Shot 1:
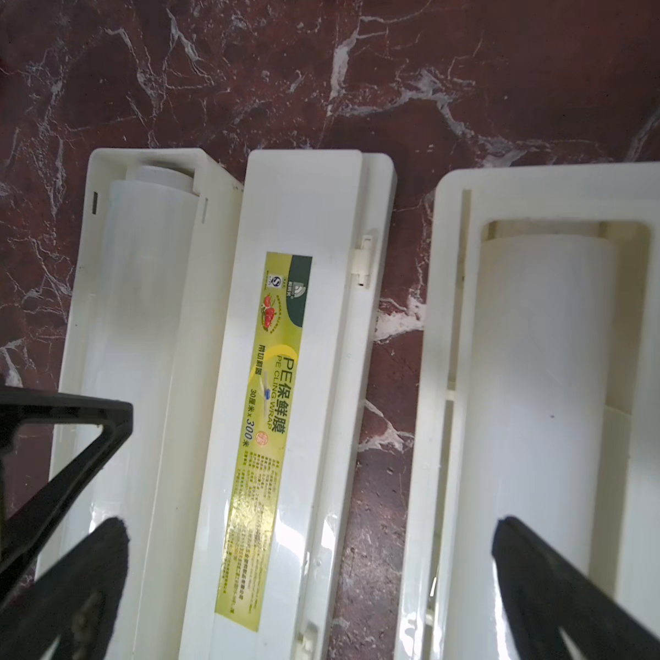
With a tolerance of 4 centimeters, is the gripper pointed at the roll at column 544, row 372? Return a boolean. false
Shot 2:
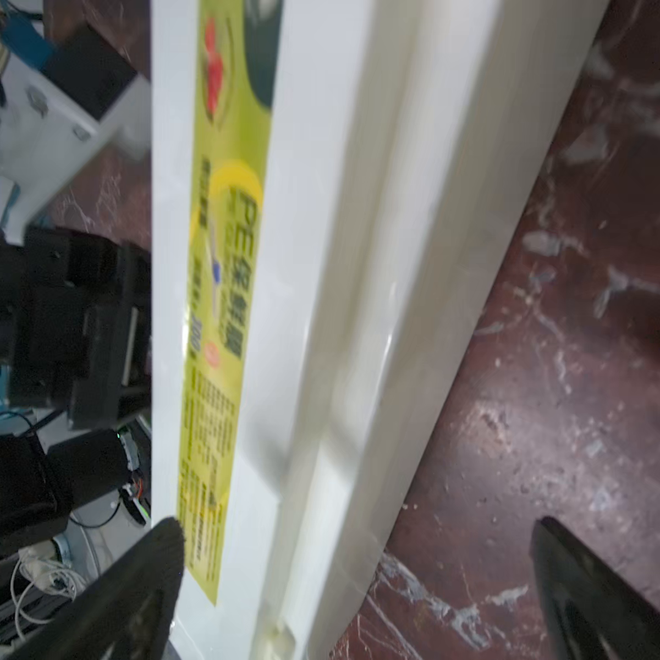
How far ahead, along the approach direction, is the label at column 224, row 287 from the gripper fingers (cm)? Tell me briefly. Something like 3.2 centimeters.
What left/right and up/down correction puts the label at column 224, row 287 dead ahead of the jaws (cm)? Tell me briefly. The move is 3.6 centimeters left and 5.1 centimeters up.
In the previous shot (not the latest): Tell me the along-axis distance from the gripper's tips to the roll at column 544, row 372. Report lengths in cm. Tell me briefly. 5.9 centimeters ahead.
